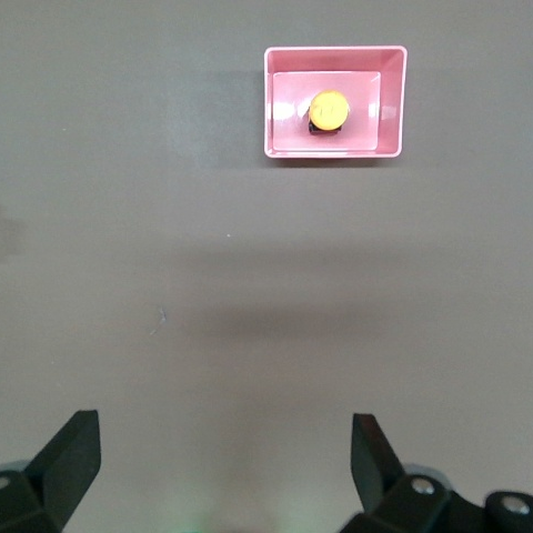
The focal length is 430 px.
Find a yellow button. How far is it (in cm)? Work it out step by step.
Position in the image: (328, 108)
Edges: (328, 90), (328, 130)
Apparent span = 130 − 90 = 40 px
Actual span ≈ 3.9 cm
Distance from the camera = focal length × actual span / apparent span = 430 × 3.9 / 40 = 41.9 cm
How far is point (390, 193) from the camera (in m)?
0.532
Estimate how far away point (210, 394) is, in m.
0.601
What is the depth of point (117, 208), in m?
0.544
